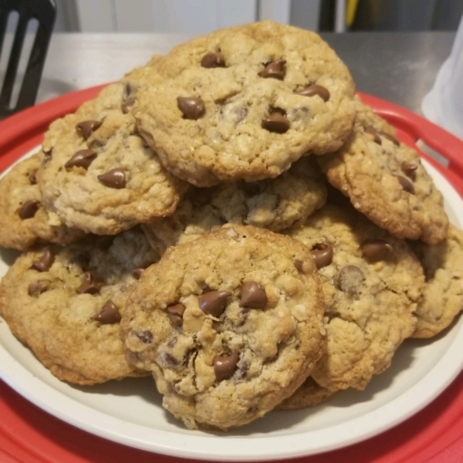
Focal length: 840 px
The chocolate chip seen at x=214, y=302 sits 29.7 cm from the camera.
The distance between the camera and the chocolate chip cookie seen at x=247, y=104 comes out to 32.3 cm.
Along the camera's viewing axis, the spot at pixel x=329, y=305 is 32.3 cm out.
